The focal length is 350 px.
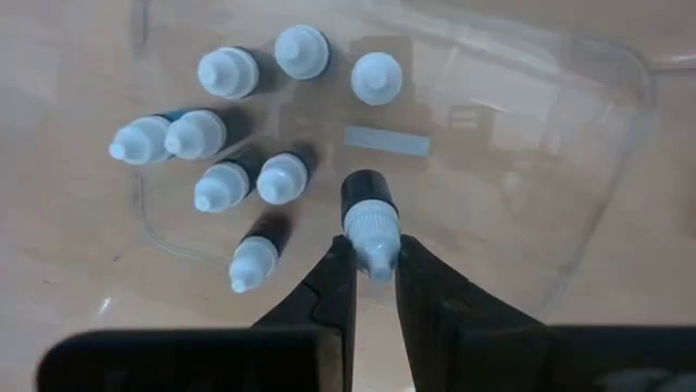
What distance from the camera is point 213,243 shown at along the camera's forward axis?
19.3 centimetres

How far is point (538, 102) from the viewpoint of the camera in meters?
0.156

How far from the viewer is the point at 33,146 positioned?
7.16 inches

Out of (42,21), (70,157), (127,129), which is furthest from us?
(70,157)

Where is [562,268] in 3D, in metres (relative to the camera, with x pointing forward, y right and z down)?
(0.183, 0.113, 0.039)

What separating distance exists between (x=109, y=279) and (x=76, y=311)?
3.7 centimetres

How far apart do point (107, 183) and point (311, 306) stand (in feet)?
0.576

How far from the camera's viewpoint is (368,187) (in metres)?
0.122

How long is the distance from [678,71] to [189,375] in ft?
0.674

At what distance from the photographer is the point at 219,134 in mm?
139

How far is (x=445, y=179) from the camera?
0.171 meters

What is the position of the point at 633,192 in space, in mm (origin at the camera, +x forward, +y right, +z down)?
(167, 138, -1)

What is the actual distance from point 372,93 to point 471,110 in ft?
0.218

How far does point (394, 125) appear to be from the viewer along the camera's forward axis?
0.540ft

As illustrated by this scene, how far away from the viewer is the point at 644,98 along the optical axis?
6.00 inches

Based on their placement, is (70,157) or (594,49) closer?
(594,49)

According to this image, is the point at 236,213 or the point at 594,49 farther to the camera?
the point at 236,213

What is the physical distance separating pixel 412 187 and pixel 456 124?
36 mm

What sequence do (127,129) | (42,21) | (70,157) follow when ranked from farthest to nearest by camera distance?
(70,157)
(42,21)
(127,129)

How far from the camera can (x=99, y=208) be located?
0.627 feet

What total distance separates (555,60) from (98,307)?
0.281m

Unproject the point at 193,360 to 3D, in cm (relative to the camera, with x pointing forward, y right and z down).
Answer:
(3.4, -1.5, 1.6)

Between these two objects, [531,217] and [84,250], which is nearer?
[531,217]
